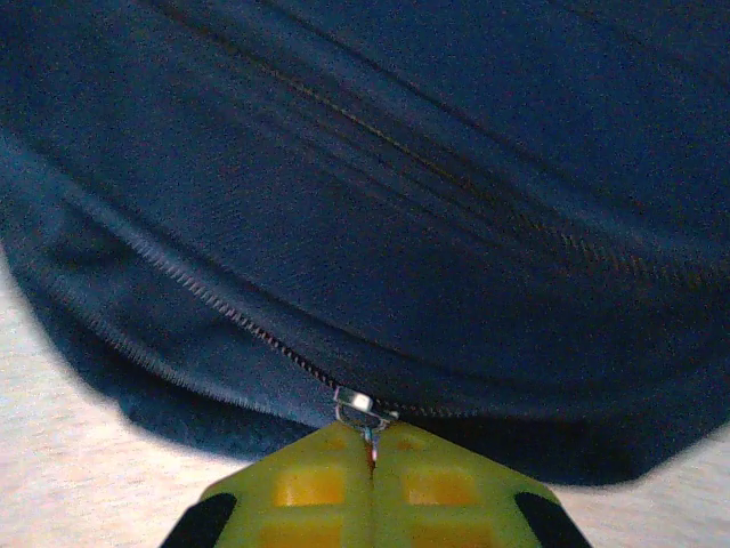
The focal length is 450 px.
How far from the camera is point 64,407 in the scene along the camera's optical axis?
0.822 ft

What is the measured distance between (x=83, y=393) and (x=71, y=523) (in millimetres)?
76

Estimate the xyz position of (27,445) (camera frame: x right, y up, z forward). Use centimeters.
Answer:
(-19.8, -9.8, 25.8)

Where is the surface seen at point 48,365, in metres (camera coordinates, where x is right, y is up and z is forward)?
(-0.182, -0.050, 0.253)

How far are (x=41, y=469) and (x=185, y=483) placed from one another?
3.84 inches

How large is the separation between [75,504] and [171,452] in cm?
7.5

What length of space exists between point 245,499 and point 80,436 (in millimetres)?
242

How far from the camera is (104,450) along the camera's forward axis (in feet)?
0.800

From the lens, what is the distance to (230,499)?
0.202ft

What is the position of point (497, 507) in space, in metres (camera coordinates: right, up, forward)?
(0.017, -0.030, 0.059)

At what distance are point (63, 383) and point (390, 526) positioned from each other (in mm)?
263

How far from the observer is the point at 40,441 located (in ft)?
0.839

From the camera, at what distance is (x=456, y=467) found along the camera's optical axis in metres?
0.071

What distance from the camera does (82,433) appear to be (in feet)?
0.813

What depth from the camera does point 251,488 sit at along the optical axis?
0.065 m

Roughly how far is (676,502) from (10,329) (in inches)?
13.63

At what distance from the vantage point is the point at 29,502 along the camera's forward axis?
25.9 centimetres

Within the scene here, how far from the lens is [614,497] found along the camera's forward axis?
6.98 inches
